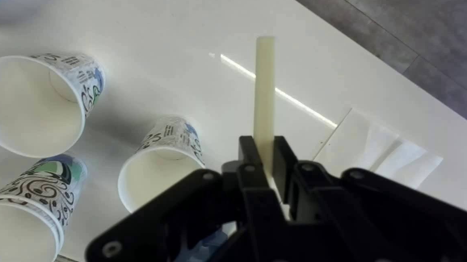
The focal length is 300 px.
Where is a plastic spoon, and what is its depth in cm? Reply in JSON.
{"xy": [264, 84], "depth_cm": 16.4}
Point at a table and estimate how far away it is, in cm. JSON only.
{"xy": [176, 48], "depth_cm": 34.2}
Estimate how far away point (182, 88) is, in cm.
35.9
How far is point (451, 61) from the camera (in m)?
1.26
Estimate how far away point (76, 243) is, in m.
0.44
